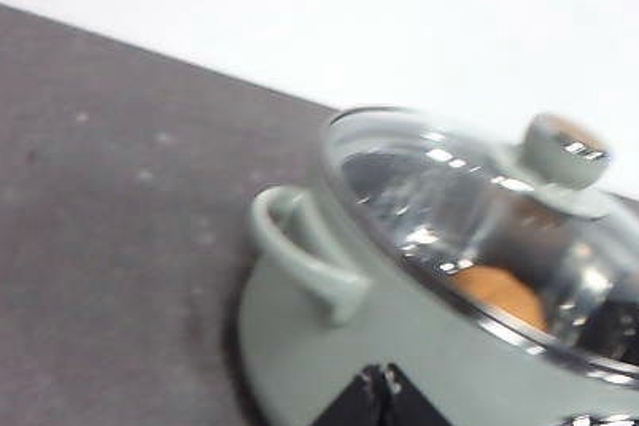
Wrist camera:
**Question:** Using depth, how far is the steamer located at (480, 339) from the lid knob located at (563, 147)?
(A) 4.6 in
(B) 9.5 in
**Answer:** A

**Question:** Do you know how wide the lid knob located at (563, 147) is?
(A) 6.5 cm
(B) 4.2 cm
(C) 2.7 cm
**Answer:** B

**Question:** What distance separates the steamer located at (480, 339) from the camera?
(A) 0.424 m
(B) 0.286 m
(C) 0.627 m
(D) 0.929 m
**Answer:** B

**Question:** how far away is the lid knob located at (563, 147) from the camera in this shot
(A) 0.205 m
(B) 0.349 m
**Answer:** B

